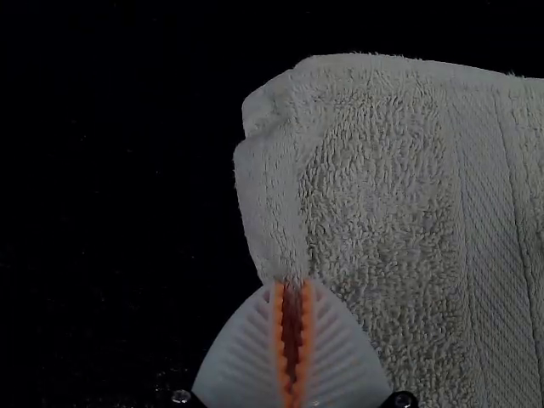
Along the viewing direction, how far away is pixel [136, 308]?
A. 11.6 cm B. 42.1 cm C. 22.1 cm D. 80.4 cm
A.
depth from camera for pixel [161, 372]
A. 11.0 cm B. 6.0 cm
A.
dist pixel [161, 372] to pixel [136, 308]?
A. 1.9 cm B. 3.2 cm C. 5.6 cm
A.
